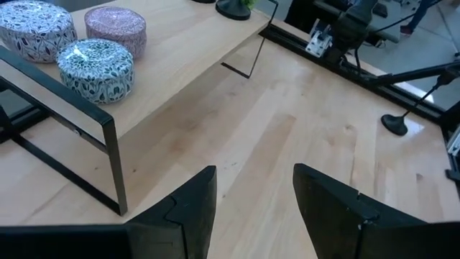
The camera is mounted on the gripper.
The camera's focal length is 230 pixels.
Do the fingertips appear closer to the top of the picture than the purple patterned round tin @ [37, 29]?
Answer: no
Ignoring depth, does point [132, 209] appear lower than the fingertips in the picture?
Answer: yes
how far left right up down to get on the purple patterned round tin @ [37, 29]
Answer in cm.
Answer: left: 18.9, up: 7.2
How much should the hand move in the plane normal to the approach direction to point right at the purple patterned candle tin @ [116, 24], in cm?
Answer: left: 13.3, up: 7.8
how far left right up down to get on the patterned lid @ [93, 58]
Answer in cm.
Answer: left: 13.2, up: 4.7
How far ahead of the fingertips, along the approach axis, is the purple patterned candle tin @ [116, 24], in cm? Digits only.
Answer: 17.0
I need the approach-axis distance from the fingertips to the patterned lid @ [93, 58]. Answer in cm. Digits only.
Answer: 11.5
